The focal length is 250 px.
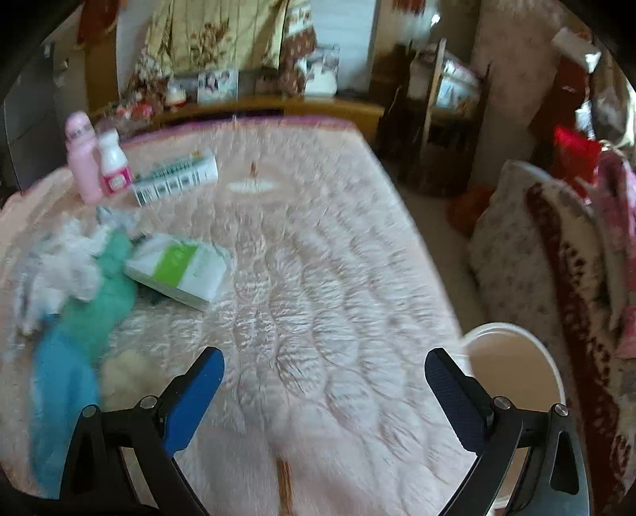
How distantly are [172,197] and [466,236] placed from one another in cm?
118.0

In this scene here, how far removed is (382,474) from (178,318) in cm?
17.9

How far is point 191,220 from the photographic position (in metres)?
0.24

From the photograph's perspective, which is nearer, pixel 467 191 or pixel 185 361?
pixel 185 361

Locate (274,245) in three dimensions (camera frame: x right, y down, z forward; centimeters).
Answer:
(-4.2, -3.4, 22.5)

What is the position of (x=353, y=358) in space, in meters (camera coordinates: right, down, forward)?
(0.023, 0.052, 0.160)

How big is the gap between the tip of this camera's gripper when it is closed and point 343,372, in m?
0.04

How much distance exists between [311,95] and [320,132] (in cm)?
106.1

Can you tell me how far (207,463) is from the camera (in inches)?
4.09

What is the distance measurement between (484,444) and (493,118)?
5.233 feet

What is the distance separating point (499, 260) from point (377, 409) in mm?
782

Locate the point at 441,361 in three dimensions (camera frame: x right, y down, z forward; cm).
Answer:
(5.0, 3.3, 8.9)

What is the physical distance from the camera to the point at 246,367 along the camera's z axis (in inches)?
5.84

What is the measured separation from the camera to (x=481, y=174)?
1.09 metres

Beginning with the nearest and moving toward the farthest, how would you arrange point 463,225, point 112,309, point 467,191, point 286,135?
point 112,309, point 286,135, point 463,225, point 467,191

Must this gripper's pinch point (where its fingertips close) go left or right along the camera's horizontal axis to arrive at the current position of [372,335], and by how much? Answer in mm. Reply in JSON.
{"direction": "right", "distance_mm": 37}

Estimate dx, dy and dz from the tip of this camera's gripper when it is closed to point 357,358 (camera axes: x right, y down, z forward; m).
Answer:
(0.024, 0.016, 0.031)

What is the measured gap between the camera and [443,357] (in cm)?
9.1

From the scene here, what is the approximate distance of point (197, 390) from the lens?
8.0 cm

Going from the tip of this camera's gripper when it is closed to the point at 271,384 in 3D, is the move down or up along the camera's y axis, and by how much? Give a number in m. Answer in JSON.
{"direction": "down", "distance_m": 0.028}

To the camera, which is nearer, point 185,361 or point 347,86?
point 185,361

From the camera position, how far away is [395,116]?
1252mm

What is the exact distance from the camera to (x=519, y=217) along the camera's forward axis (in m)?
0.54

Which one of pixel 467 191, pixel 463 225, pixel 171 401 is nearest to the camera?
pixel 171 401

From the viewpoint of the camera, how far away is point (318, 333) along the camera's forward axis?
17.0cm

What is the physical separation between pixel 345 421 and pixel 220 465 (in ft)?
0.27

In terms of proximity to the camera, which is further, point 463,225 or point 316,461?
point 463,225
